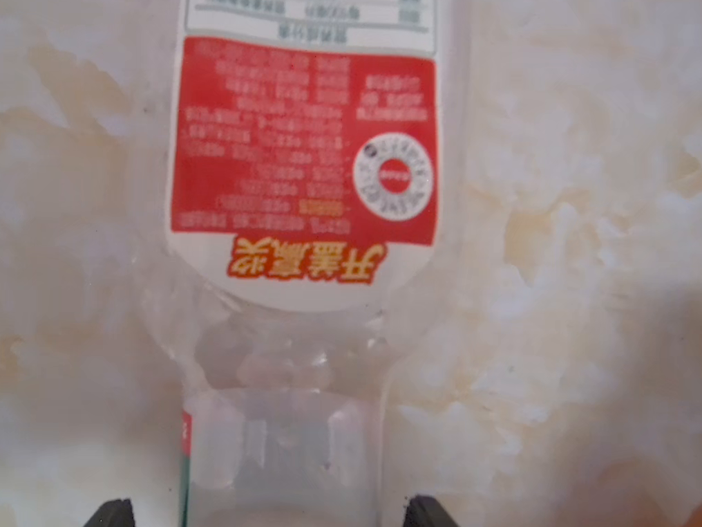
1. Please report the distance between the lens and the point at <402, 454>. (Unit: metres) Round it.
0.14 metres
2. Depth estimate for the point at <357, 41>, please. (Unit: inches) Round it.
3 inches
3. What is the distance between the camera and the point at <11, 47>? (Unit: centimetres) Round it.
11 centimetres
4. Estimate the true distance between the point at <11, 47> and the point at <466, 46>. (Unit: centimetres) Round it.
13 centimetres
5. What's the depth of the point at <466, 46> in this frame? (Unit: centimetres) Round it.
15 centimetres
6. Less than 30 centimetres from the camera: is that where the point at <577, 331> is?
yes
